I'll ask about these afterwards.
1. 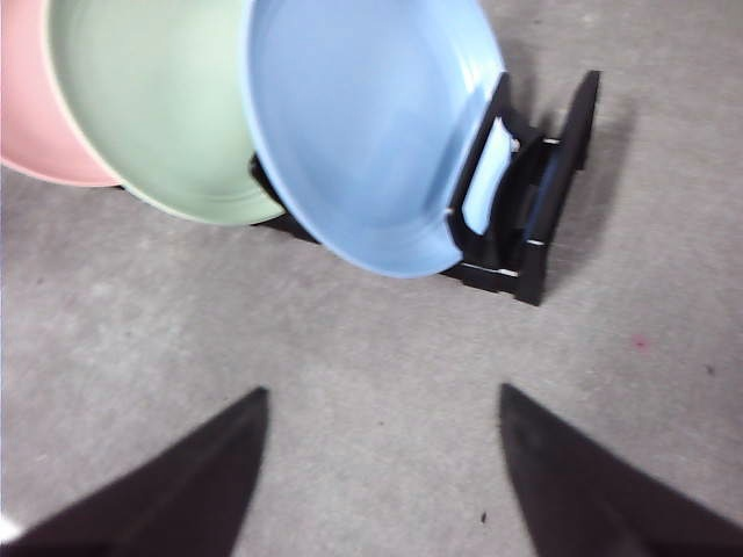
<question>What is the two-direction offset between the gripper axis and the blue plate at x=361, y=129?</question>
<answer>0.011 meters left, 0.043 meters up</answer>
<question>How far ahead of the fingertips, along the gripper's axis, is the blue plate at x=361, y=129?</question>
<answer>roughly 0.199 meters</answer>
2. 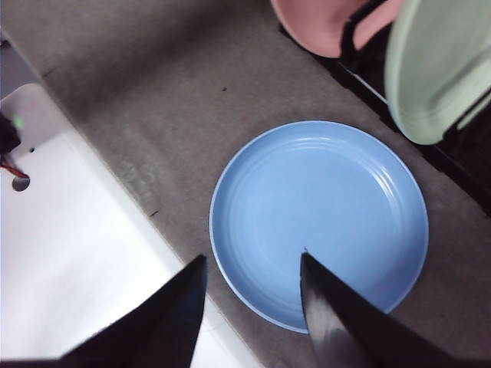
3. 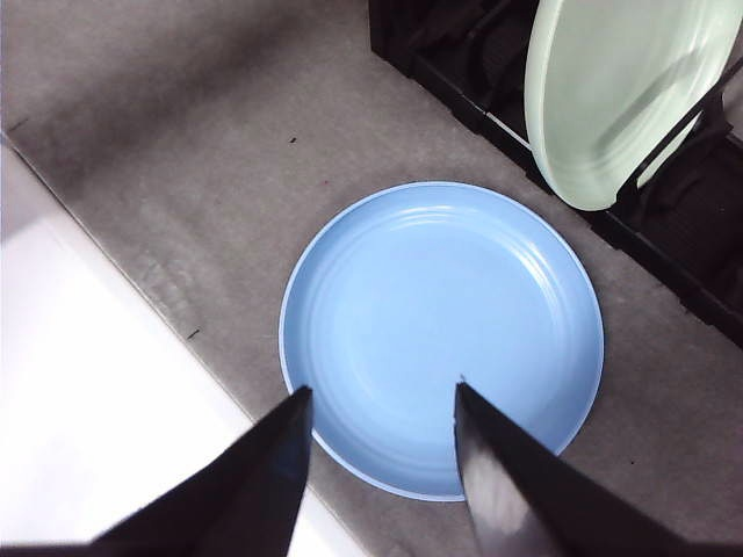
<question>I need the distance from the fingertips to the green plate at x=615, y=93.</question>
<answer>roughly 0.299 meters</answer>
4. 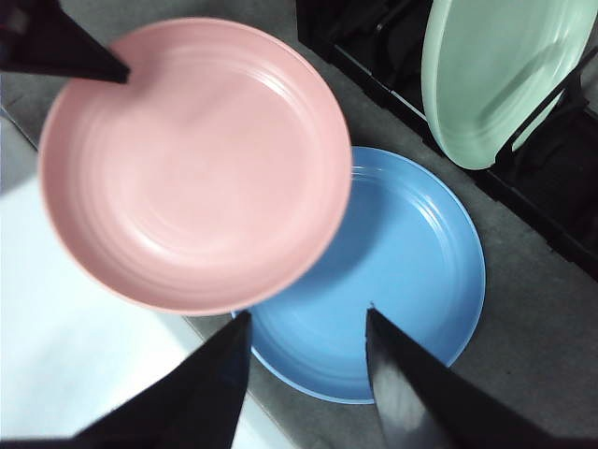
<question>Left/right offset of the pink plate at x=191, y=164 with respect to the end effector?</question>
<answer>0.077 meters left</answer>
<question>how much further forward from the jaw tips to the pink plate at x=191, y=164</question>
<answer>roughly 0.170 meters</answer>
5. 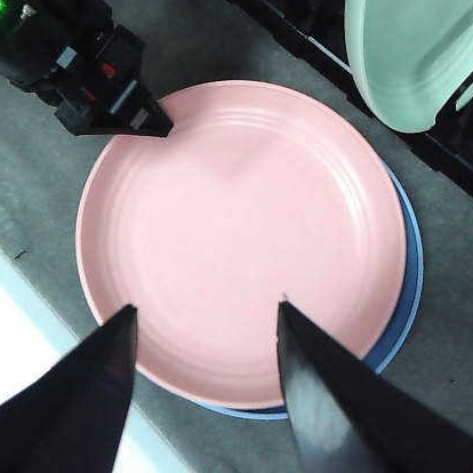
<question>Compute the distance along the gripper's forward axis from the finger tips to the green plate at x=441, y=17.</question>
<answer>roughly 0.257 meters</answer>
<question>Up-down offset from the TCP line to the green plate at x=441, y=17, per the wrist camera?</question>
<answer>0.059 meters up</answer>
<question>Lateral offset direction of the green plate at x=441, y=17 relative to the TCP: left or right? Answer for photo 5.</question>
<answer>right</answer>
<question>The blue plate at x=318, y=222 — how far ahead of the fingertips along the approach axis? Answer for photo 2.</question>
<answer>roughly 0.199 meters</answer>
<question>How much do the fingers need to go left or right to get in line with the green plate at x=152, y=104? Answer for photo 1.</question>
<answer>0.143 meters left</answer>
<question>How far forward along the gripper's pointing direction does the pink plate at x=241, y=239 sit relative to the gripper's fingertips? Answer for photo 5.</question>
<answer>roughly 0.202 meters</answer>
